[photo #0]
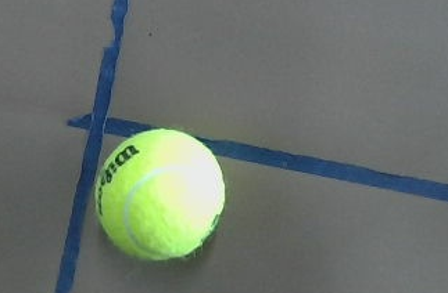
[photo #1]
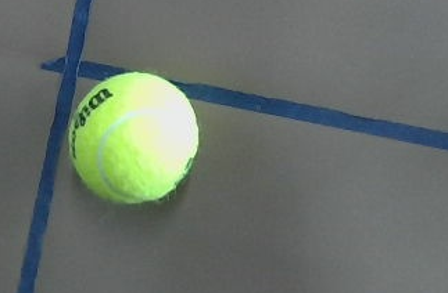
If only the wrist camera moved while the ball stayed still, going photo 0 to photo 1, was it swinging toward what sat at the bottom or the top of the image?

the bottom

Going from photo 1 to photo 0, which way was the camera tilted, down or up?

up

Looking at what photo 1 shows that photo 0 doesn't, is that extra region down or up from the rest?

down

